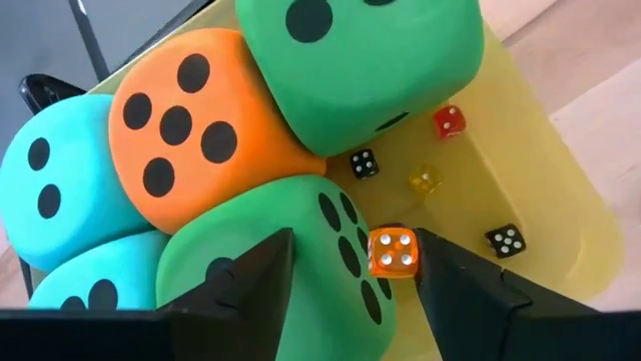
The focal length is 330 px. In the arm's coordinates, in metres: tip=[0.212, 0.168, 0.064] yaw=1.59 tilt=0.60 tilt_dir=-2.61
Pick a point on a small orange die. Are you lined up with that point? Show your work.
Small orange die: pixel (393, 244)
Going straight down, the gripper lands at: (385, 238)
Gap right in the picture ≈ 0.014 m
Gap up in the picture ≈ -0.001 m
Picture right, in the arm's axes = (cos(yaw), sin(yaw)) = (cos(1.59), sin(1.59)) = (-0.019, 1.000)
Picture up, in the arm's axes = (-sin(yaw), cos(yaw)) = (-1.000, -0.019)
Move = gap right × picture right + gap up × picture up = 0.014 × (-0.019, 1.000) + (-0.001) × (-1.000, -0.019) = (0.001, 0.014) m
Target = tip + move = (0.212, 0.168) + (0.001, 0.014) = (0.213, 0.182) m
Distance to move = √(0.001² + 0.014²) = 0.014 m
Lined up (within 0.02 m)? 0.014 < 0.02, so yes
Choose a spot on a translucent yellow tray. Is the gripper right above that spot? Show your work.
Translucent yellow tray: pixel (515, 182)
Going straight down, the gripper lands at: (385, 238)
Gap right in the picture ≈ 0.068 m
Gap up in the picture ≈ 0.029 m
Picture right, in the arm's axes = (cos(yaw), sin(yaw)) = (cos(1.59), sin(1.59)) = (-0.019, 1.000)
Picture up, in the arm's axes = (-sin(yaw), cos(yaw)) = (-1.000, -0.019)
Move = gap right × picture right + gap up × picture up = 0.068 × (-0.019, 1.000) + 0.029 × (-1.000, -0.019) = (-0.030, 0.067) m
Target = tip + move = (0.212, 0.168) + (-0.030, 0.067) = (0.182, 0.235) m
Distance to move = √((-0.030)² + 0.067²) = 0.073 m
Lined up (within 0.02 m)? 0.073 ≥ 0.02, so no
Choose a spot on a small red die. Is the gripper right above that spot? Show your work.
Small red die: pixel (448, 116)
Going straight down, the gripper lands at: (385, 238)
Gap right in the picture ≈ 0.036 m
Gap up in the picture ≈ 0.065 m
Picture right, in the arm's axes = (cos(yaw), sin(yaw)) = (cos(1.59), sin(1.59)) = (-0.019, 1.000)
Picture up, in the arm's axes = (-sin(yaw), cos(yaw)) = (-1.000, -0.019)
Move = gap right × picture right + gap up × picture up = 0.036 × (-0.019, 1.000) + 0.065 × (-1.000, -0.019) = (-0.066, 0.035) m
Target = tip + move = (0.212, 0.168) + (-0.066, 0.035) = (0.146, 0.203) m
Distance to move = √((-0.066)² + 0.035²) = 0.075 m
Lined up (within 0.02 m)? 0.075 ≥ 0.02, so no
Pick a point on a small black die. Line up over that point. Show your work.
Small black die: pixel (506, 240)
Going straight down, the gripper lands at: (385, 238)
Gap right in the picture ≈ 0.060 m
Gap up in the picture ≈ -0.001 m
Picture right, in the arm's axes = (cos(yaw), sin(yaw)) = (cos(1.59), sin(1.59)) = (-0.019, 1.000)
Picture up, in the arm's axes = (-sin(yaw), cos(yaw)) = (-1.000, -0.019)
Move = gap right × picture right + gap up × picture up = 0.060 × (-0.019, 1.000) + (-0.001) × (-1.000, -0.019) = (0.000, 0.060) m
Target = tip + move = (0.212, 0.168) + (0.000, 0.060) = (0.212, 0.228) m
Distance to move = √(0.000² + 0.060²) = 0.060 m
Lined up already (within 0.02 m)? 0.060 ≥ 0.02, so no
